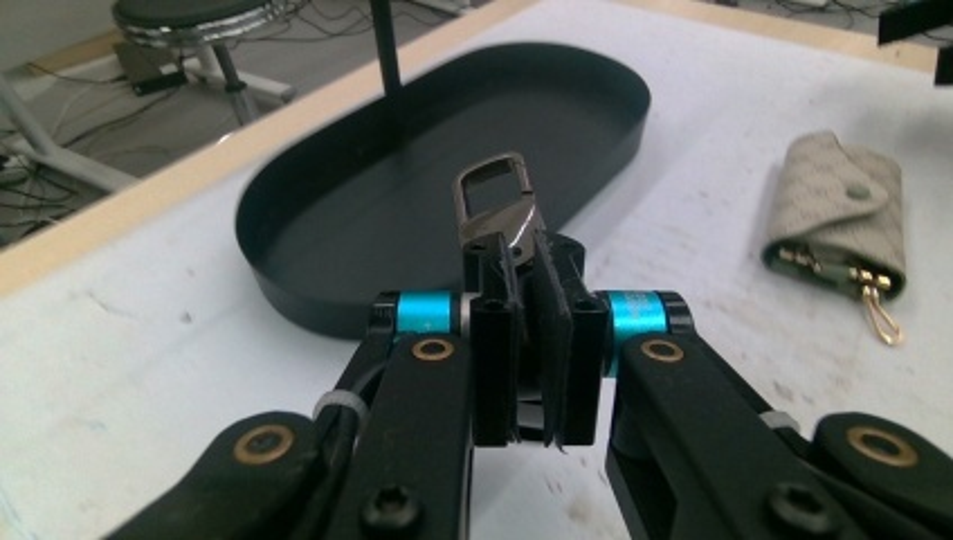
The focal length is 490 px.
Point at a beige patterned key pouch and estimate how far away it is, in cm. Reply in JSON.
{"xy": [834, 228], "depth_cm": 24.1}
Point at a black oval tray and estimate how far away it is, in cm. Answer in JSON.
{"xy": [345, 223], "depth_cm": 28.9}
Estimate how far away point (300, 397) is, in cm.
21.3
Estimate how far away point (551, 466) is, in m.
0.190
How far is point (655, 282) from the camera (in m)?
0.254
